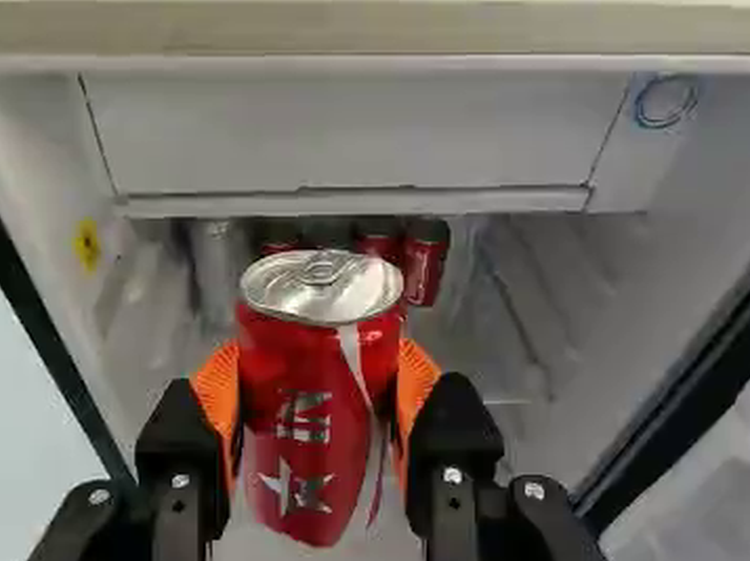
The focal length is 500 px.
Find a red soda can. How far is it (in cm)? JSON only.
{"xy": [320, 312], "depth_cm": 15.5}
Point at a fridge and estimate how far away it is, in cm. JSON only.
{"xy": [664, 129], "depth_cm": 32.0}
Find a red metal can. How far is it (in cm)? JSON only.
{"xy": [375, 234], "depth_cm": 54.4}
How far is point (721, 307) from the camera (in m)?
0.31
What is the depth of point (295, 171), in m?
0.33
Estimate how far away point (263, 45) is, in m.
0.20
